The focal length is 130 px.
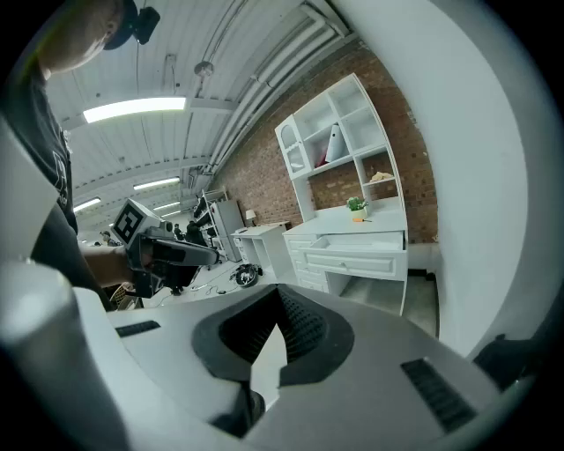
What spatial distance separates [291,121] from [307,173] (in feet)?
1.975

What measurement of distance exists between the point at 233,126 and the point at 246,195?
1438mm

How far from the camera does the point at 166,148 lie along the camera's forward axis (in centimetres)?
214.3

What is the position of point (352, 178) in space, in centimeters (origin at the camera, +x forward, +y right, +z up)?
(126.7, 78.2, 44.2)

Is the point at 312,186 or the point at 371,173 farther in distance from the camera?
the point at 312,186

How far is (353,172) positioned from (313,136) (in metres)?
0.552

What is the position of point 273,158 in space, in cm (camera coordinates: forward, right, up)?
(201.5, -8.8, 98.0)

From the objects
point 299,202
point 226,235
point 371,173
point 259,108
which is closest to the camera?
point 371,173

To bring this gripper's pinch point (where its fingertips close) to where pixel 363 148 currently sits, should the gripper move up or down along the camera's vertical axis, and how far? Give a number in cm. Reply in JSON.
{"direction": "up", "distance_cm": 61.3}

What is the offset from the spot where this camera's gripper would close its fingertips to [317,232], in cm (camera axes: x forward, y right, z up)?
(88.9, 30.4, -4.7)

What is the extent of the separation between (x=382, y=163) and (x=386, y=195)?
1.027 feet

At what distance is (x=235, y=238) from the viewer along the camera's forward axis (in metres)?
2.565

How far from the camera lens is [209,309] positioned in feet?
0.205

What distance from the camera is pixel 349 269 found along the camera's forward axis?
0.618 metres

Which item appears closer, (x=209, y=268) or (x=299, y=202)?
(x=299, y=202)

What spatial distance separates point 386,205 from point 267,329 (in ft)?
4.520

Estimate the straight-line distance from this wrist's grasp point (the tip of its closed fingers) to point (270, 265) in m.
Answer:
1.861

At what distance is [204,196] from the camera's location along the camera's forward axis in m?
3.206

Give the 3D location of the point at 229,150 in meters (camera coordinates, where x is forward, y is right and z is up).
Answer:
(2.600, -1.078, 1.524)

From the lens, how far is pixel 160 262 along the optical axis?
0.576 feet

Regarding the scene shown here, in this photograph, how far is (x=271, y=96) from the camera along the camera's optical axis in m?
1.462

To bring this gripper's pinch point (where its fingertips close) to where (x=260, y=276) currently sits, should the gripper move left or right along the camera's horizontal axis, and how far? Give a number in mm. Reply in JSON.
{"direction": "left", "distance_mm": 304}

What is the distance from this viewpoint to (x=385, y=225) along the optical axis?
682mm

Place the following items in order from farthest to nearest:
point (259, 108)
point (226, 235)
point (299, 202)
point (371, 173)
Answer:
point (226, 235) > point (259, 108) > point (299, 202) > point (371, 173)

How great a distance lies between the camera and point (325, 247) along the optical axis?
98.8cm

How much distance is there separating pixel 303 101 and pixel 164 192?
523.0 centimetres

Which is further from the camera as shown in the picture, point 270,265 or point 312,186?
point 270,265
